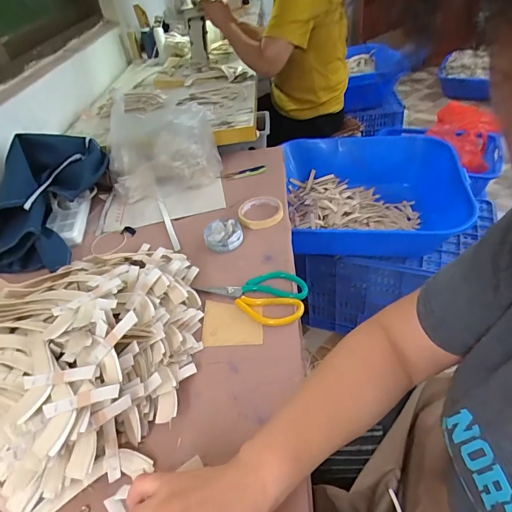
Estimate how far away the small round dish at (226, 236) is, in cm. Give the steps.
Opposite edges: (203, 235), (243, 236)
Real span: about 7.6 cm
Span in pixels = sqrt((243 - 203)^2 + (236 - 235)^2) = 40 px
Focal length: about 360 px
Depth = focal length * real span / span in pixels = 360 * 7.6 / 40 = 68.4 cm
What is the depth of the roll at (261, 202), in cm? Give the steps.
Opposite edges: (237, 213), (283, 213)
Real span: about 9.3 cm
Span in pixels = 283 - 237 = 46 px
Depth = focal length * real span / span in pixels = 360 * 9.3 / 46 = 72.8 cm
